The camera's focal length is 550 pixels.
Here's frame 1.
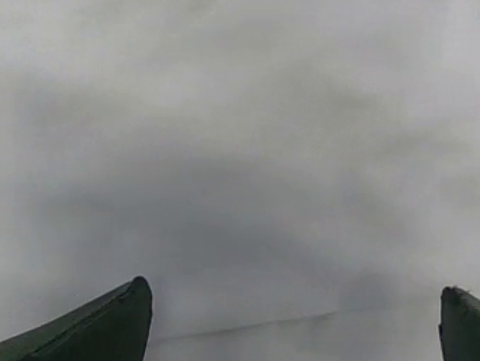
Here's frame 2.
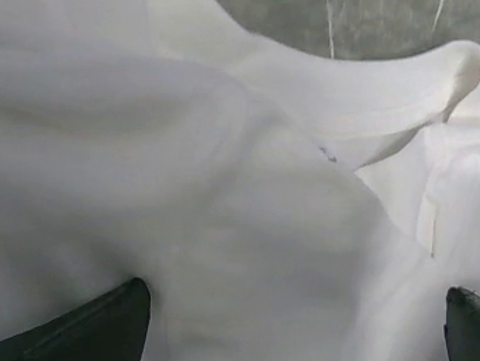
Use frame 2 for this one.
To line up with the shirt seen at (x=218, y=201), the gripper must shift left.
